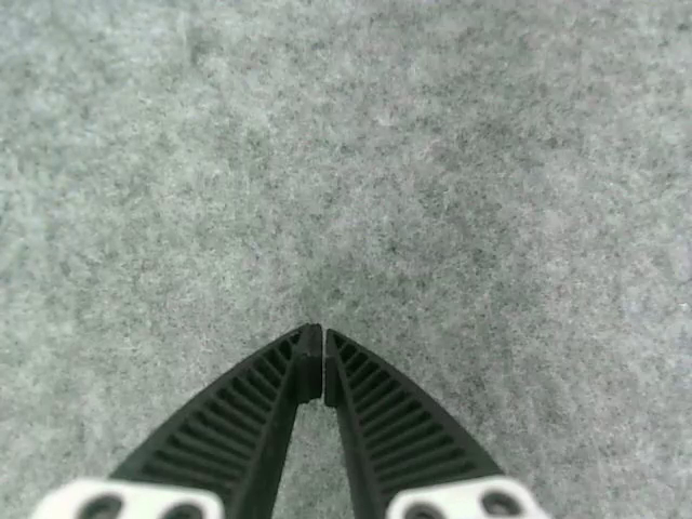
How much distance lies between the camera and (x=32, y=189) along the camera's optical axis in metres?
0.142

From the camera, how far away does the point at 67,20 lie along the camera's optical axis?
5.78 inches

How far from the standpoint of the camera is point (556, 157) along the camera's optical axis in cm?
14.4

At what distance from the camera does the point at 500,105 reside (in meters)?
0.146

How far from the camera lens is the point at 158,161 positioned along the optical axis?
0.143 metres

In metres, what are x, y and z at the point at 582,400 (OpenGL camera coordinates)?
(0.063, -0.039, -0.138)

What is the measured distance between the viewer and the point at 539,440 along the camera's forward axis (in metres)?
0.137

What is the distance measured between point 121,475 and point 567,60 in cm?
15.5

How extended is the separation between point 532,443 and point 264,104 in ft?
0.407

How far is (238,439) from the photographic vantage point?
91mm

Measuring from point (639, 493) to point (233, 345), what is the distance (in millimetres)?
121

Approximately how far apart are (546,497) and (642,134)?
10.9 cm

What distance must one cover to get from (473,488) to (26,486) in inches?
5.00

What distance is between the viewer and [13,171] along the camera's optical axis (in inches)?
5.59

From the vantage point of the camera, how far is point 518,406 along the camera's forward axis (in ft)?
0.451

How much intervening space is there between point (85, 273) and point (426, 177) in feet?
0.334

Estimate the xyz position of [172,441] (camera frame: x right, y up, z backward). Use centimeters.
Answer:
(-3.3, -3.2, -8.8)

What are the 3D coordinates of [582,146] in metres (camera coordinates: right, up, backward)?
(0.067, 0.034, -0.145)
